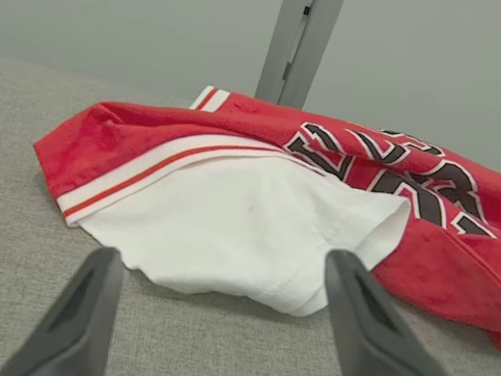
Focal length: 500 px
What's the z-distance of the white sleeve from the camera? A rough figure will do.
That's 244 mm.
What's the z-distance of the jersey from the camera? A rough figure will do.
That's 243 mm.
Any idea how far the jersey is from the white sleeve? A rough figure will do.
Just about 112 mm.
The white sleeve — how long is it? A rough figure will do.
I'd guess 135 mm.
